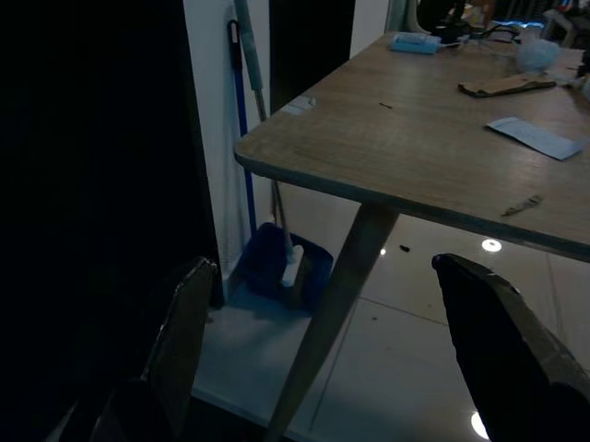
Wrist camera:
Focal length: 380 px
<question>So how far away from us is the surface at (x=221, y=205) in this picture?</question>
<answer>That's 0.953m.</answer>
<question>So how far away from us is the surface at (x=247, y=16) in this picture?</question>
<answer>That's 0.832m.</answer>
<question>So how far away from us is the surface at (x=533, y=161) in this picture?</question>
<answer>That's 0.400m.</answer>
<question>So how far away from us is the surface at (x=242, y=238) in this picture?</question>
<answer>That's 1.116m.</answer>
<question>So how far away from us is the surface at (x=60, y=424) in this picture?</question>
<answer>That's 0.829m.</answer>
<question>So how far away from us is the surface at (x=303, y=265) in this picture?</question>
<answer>That's 1.191m.</answer>
